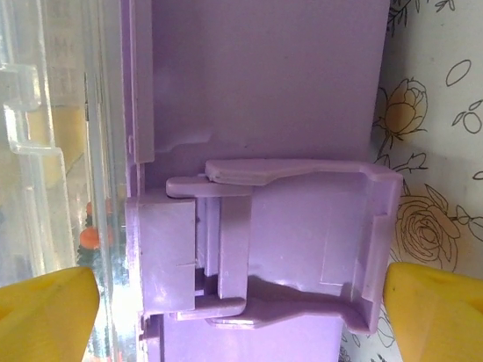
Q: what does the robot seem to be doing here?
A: working a plastic box's latch
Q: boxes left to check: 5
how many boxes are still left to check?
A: 5 boxes
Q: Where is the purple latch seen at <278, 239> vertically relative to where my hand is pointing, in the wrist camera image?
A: A correction of 1.1 centimeters up.
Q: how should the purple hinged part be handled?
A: gently, without twisting its hinge
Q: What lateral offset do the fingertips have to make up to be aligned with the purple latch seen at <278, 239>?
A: 1.0 centimeters to the right to line up with the purple latch seen at <278, 239>.
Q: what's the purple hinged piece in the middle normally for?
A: holding a lid shut
